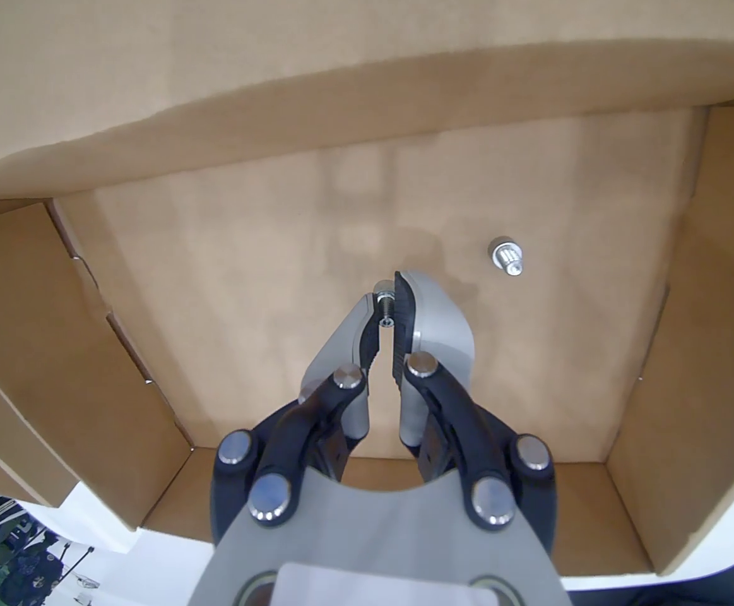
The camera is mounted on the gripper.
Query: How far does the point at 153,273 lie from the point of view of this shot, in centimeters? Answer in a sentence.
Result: Relative to the camera, the point at 153,273 sits at a depth of 16.5 centimeters.
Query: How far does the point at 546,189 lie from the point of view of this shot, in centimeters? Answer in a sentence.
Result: Relative to the camera, the point at 546,189 sits at a depth of 11.6 centimeters.
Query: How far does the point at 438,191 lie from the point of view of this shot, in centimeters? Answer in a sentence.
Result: Relative to the camera, the point at 438,191 sits at a depth of 12.3 centimeters.
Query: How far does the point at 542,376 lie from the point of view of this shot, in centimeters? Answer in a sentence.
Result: Relative to the camera, the point at 542,376 sits at a depth of 16.0 centimeters.
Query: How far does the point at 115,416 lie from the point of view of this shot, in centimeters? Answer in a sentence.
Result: Relative to the camera, the point at 115,416 sits at a depth of 18.4 centimeters.
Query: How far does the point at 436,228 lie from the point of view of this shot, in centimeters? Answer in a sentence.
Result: Relative to the camera, the point at 436,228 sits at a depth of 13.1 centimeters.
